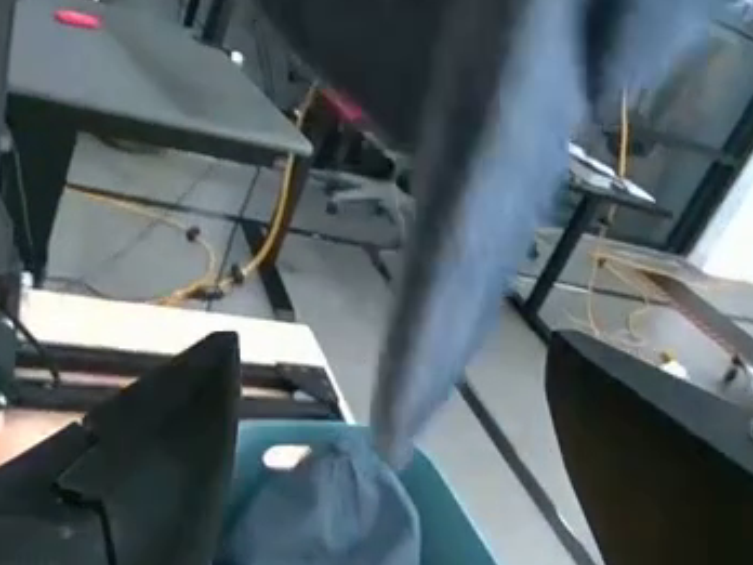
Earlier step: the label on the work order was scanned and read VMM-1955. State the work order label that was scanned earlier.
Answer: The scanned work order label was VMM-1955.
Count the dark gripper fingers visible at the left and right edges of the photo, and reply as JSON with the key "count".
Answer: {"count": 2}
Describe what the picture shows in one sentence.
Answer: A gripper's view shows a blurred grey-blue cloth hanging above a container with more cloth in it, in a room with tables and yellow cables on the floor.
What vertical offset, in the gripper frame, lies between the blue bin at (327, 518) and the gripper's approach axis? Measure in cm.
Answer: 28.5 cm down
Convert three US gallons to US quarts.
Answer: Three US gallons is 12 US quarts.
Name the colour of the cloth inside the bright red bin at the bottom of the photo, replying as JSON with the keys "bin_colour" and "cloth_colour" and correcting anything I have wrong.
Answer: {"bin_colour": "teal blue, not red", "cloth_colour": "grey-blue"}
